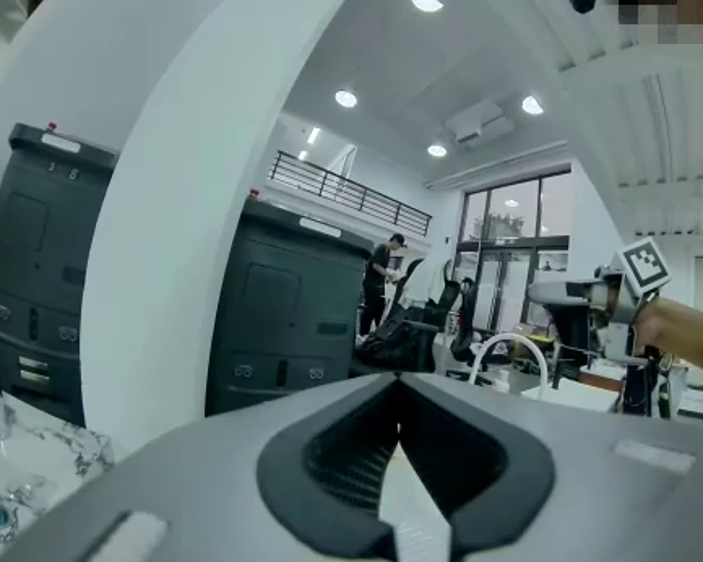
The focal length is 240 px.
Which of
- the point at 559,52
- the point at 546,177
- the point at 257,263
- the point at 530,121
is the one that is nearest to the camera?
the point at 257,263

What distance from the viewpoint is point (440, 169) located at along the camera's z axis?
253.87 inches

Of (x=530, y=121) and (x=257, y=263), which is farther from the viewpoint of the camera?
(x=530, y=121)

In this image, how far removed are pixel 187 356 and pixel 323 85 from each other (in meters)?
6.262

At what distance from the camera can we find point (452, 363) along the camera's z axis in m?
2.648

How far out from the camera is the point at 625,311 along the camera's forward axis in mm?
176

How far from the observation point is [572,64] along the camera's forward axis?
2.722 ft

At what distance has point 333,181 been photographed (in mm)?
6183

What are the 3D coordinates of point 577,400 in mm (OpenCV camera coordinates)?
(1195, 709, 934)

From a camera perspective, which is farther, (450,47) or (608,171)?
(450,47)

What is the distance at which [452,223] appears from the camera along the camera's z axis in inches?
253.03

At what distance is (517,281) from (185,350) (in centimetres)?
597.9

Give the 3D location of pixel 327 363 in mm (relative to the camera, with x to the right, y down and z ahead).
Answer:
(-87, 278, 828)

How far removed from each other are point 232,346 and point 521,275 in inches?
229.12

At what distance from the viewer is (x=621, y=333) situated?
185 millimetres

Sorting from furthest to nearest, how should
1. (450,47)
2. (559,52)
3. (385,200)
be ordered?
(385,200), (450,47), (559,52)

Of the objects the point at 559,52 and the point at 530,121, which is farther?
the point at 530,121

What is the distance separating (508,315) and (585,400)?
14.869ft

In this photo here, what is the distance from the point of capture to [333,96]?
4917mm

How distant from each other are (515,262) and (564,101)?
4.665m

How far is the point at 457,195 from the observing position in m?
6.367

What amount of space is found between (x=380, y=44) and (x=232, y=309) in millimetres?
5253

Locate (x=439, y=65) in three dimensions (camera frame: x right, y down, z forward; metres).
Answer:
(1.508, -4.131, 3.429)
